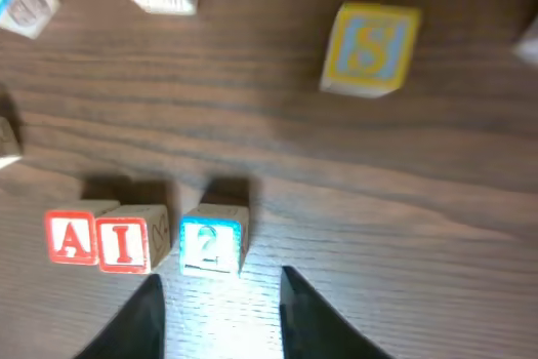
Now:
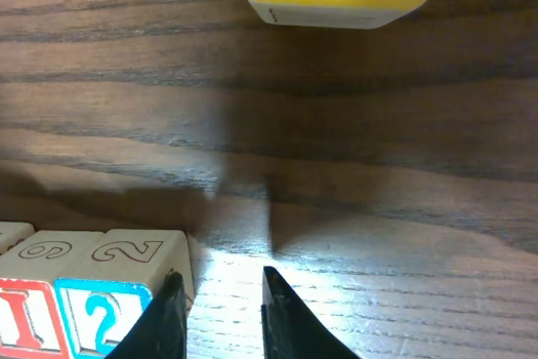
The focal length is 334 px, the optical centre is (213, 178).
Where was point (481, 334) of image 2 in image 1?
[433, 275]
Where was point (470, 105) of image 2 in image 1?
[425, 139]
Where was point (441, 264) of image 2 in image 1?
[411, 228]
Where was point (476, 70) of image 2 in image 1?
[427, 122]
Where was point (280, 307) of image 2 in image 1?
on the gripper
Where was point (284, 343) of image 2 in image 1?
on the gripper
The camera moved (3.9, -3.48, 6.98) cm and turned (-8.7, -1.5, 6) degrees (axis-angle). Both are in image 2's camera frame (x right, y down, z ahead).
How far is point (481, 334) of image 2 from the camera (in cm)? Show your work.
In image 1: (433, 275)
Lens distortion: small
With the camera's turn undone = (433, 275) rotated by (8.7, 1.5, -6) degrees = (446, 200)
Parallax in y = 200 - 334 = -134 px
Pixels from centre = 200 - 178 = 22 px
Depth = (focal length * move down - pixels from centre * move ahead) / parallax = (334 * (-3.48) - 22 * 6.98) / (-134) = (-1162.32 - 153.56) / (-134) = -1315.88 / (-134) = 9.8 cm
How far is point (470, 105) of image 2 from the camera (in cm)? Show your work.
In image 1: (425, 139)
Lens distortion: small
With the camera's turn undone = (425, 139) rotated by (8.7, 1.5, -6) degrees = (437, 61)
Parallax in y = 61 - 105 = -44 px
Pixels from centre = 61 - 178 = -117 px
Depth = (focal length * move down - pixels from centre * move ahead) / parallax = (334 * (-3.48) - (-117) * 6.98) / (-44) = (-1162.32 - (-816.66)) / (-44) = -345.66 / (-44) = 7.9 cm
